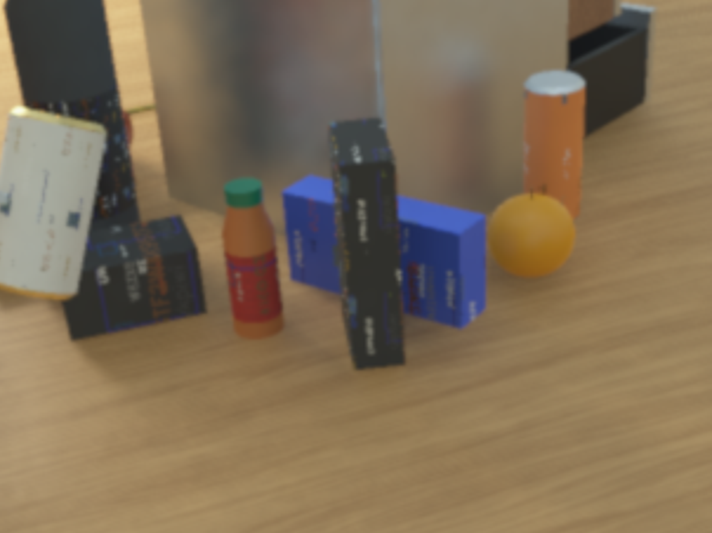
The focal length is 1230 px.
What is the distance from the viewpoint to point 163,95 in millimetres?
1222

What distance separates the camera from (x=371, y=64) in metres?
1.023

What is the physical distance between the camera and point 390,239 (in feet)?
2.986

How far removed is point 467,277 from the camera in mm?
993

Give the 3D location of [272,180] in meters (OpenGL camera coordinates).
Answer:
(-0.078, 0.080, -1.162)

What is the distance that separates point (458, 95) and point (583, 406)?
0.339 m

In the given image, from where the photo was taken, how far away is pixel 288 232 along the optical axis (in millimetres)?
1076

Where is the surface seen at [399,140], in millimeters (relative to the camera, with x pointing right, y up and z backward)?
(37, 107, -1062)

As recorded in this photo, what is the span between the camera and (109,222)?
1152 mm

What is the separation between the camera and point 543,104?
1109mm

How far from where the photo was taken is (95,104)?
1104 mm

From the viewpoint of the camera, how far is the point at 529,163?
1.146m

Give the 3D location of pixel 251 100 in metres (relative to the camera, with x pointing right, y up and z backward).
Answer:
(-0.096, 0.151, -1.139)
